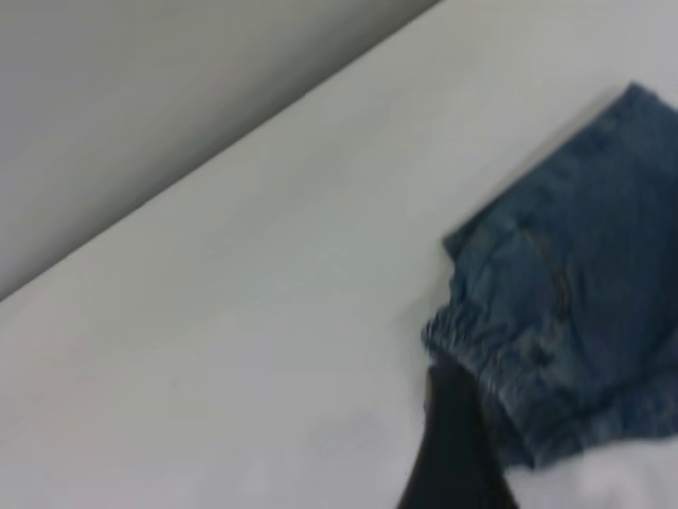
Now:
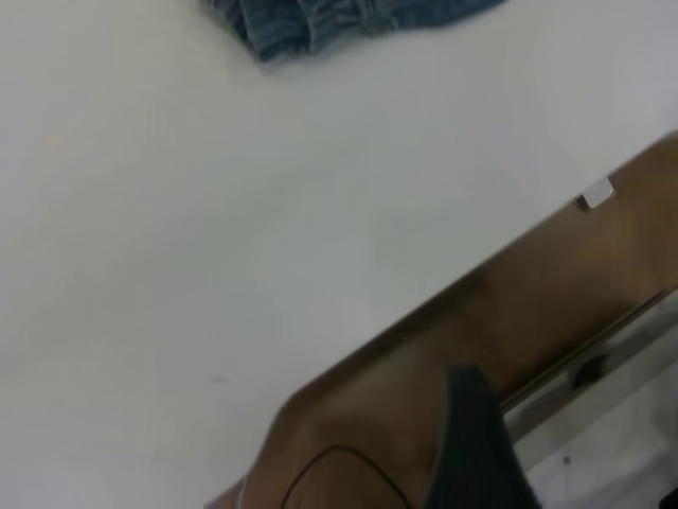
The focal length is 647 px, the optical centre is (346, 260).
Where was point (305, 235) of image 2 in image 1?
out of view
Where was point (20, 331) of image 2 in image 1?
out of view
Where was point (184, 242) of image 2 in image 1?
out of view
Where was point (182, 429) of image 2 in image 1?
out of view
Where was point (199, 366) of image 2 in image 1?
out of view
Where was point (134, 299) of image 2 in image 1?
out of view
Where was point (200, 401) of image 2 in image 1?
out of view
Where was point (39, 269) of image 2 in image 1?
out of view
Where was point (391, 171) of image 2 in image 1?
out of view
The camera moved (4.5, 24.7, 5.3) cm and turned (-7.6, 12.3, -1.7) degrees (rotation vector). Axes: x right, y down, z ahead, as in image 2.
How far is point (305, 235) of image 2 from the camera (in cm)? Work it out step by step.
Match in image 1: out of view, so can't triangulate
Estimated depth ≈ 42.4 cm
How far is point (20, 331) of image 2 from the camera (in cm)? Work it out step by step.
Match in image 1: out of view, so can't triangulate
Estimated depth ≈ 40.2 cm
